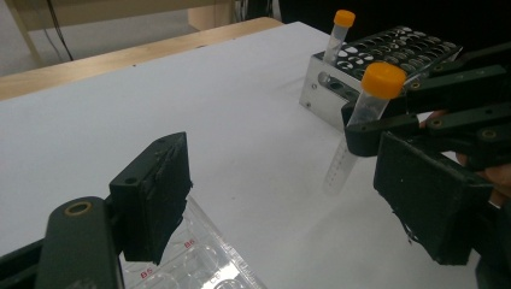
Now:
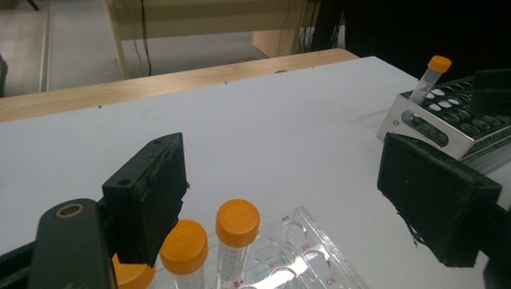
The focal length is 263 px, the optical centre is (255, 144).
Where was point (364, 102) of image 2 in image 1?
[288, 70]
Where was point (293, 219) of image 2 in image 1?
hidden
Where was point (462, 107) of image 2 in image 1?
[373, 62]
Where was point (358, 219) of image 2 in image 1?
[279, 194]
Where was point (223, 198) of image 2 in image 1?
hidden
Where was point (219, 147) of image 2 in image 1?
[124, 140]
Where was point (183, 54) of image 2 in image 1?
[113, 42]
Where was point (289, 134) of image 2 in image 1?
[206, 113]
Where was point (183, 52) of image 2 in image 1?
[112, 39]
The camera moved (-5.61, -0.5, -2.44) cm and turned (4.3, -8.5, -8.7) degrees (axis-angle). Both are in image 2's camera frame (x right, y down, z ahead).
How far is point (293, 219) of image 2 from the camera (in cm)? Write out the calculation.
Match in image 1: hidden, so can't triangulate
Depth ≈ 18.5 cm
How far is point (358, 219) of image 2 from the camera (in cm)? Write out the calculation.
Match in image 1: (279, 194)
Lens distortion: small
With the camera's turn undone = (279, 194) rotated by (-4.3, 8.5, 8.7) degrees = (310, 222)
Disparity in x = 310 − 358 = -48 px
Pixels from centre = 310 − 255 = 55 px
Depth = (focal length × move right − pixels from centre × move ahead) ÷ disparity = (263 × (-5.61) − 55 × (-2.44)) ÷ (-48) = (-1475.43 − (-134.2)) ÷ (-48) = -1341.23 ÷ (-48) = 27.9 cm
